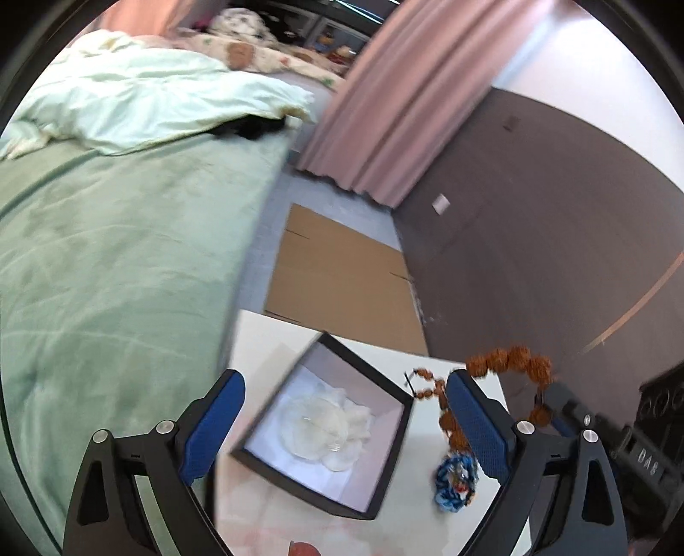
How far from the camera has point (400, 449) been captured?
18.1 cm

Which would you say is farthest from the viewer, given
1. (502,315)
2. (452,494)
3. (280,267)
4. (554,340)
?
(280,267)

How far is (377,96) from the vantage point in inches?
42.70

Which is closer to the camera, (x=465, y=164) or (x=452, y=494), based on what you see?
(x=452, y=494)

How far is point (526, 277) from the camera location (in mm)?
738

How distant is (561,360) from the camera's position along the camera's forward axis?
542mm

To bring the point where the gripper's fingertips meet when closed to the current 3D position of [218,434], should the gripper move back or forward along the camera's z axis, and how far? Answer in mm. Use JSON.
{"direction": "back", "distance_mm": 52}

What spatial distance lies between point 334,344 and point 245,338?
85 mm

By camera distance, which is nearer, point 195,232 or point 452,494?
point 452,494

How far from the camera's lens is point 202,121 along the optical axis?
0.380m

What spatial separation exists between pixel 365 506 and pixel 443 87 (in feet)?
5.367

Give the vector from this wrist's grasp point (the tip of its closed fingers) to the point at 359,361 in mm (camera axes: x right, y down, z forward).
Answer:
(14, 18, 86)

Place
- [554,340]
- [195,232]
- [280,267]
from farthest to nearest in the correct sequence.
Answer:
1. [280,267]
2. [554,340]
3. [195,232]

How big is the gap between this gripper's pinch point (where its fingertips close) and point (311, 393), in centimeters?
11.7

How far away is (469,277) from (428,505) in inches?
36.50

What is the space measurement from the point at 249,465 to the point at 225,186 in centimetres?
37.6

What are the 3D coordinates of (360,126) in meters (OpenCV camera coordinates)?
(0.090, -0.936, 1.222)

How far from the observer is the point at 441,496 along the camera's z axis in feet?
0.700

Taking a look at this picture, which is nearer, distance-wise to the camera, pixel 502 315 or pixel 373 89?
pixel 502 315

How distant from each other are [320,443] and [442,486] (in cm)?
15.7

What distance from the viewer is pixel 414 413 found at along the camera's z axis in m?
0.281

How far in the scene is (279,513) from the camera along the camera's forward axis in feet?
0.488

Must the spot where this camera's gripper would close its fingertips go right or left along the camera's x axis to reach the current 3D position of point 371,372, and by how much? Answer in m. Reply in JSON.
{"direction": "right", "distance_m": 0.024}

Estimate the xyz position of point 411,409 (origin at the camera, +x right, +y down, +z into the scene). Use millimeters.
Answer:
(59, 97, 210)

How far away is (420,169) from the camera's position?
143.6 cm

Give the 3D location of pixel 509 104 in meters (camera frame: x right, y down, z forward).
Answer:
(0.875, -1.022, 0.897)
